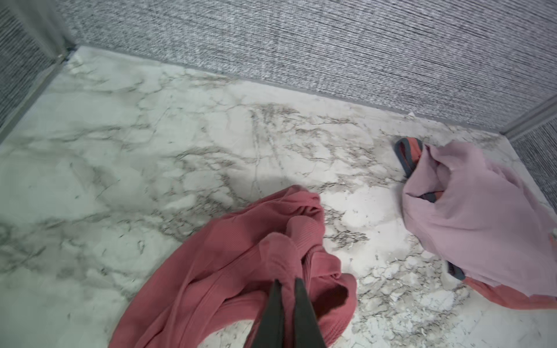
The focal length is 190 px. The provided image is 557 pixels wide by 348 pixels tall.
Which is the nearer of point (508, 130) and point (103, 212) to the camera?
point (103, 212)

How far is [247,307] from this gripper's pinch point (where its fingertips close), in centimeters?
14.8

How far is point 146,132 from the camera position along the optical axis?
12.73 inches

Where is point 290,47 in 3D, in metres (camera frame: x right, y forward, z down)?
(0.009, 0.425, -0.267)

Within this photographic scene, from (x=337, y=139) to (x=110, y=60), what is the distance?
18.38 inches

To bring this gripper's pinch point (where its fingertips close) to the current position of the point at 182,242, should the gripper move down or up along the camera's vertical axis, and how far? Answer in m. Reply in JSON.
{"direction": "down", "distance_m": 0.031}

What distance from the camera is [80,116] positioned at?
309 millimetres

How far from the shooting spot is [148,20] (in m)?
0.375

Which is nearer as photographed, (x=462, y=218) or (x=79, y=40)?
(x=462, y=218)

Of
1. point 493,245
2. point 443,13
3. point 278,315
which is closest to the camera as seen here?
point 278,315

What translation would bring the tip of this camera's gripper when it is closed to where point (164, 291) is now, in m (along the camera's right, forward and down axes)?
(-0.138, 0.128, 0.069)

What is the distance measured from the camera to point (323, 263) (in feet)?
0.742

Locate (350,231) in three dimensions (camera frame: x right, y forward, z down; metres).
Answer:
(0.108, 0.332, 0.085)

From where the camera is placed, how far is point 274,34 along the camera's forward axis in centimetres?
40.4

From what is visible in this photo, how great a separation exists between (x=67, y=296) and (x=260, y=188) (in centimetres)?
25.1

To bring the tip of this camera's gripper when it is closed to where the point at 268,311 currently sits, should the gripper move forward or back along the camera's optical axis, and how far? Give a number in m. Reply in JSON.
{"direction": "back", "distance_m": 0.023}

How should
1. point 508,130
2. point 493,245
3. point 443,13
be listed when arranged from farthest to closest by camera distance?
point 508,130 > point 443,13 > point 493,245

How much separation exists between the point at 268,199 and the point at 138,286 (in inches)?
7.54

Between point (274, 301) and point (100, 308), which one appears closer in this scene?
point (274, 301)

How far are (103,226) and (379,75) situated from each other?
0.600m

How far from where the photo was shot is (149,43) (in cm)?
40.4

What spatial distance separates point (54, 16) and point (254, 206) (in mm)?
505

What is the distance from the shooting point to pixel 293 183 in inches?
13.64

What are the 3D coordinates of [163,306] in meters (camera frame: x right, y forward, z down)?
(-0.137, 0.216, 0.133)

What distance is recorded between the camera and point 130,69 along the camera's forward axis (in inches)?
14.69

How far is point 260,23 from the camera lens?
38.7cm

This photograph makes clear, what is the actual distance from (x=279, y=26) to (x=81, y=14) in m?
0.369
